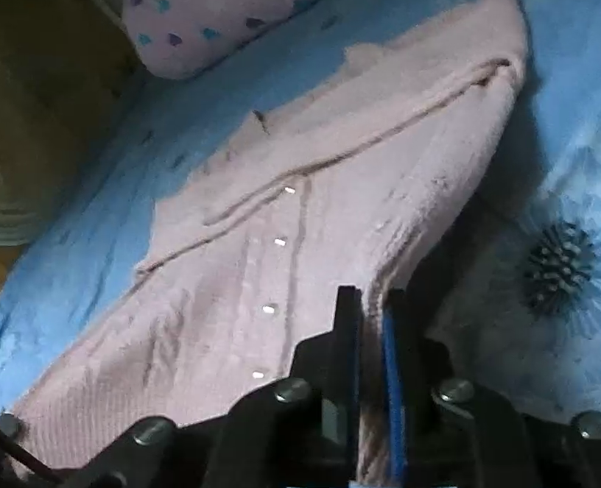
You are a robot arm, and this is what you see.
<question>In this picture, how far from the camera is the spot at (x=90, y=117)? Tell me briefly.</question>
<answer>Along the camera's viewing axis, the spot at (x=90, y=117) is 150.3 cm out.</answer>
<question>The spot at (x=523, y=46) — depth? Tell me briefly.</question>
<answer>From the lens, the spot at (x=523, y=46) is about 31.3 cm away.</answer>
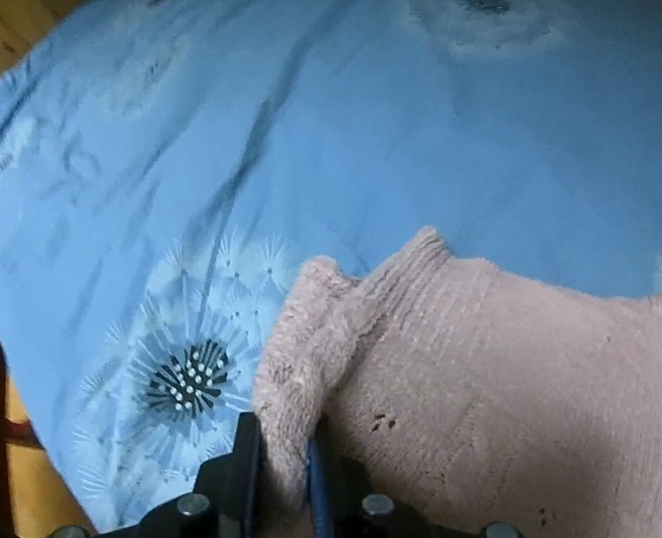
<question>In this picture, how far from the camera is the spot at (x=54, y=246)? Tell me briefly.</question>
<answer>Along the camera's viewing axis, the spot at (x=54, y=246) is 30.5 cm out.</answer>
<question>The spot at (x=74, y=98) — depth? Tell me briefly.</question>
<answer>From the lens, the spot at (x=74, y=98) is about 45.5 cm away.</answer>
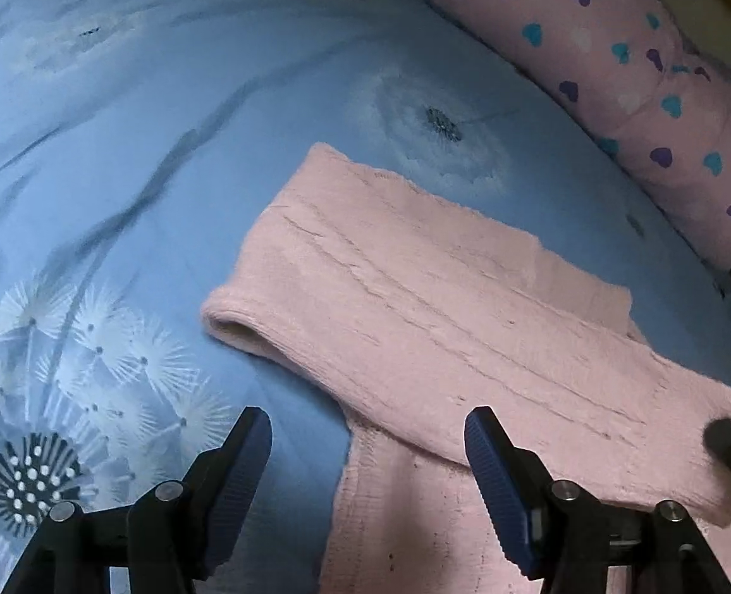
<question>In this picture, how far from the camera is the spot at (x=597, y=112)? Tell me briefly.</question>
<answer>Along the camera's viewing axis, the spot at (x=597, y=112) is 52.8 cm out.</answer>
<question>The spot at (x=662, y=207) — depth? Tell me briefly.</question>
<answer>From the lens, the spot at (x=662, y=207) is about 56.2 cm away.</answer>
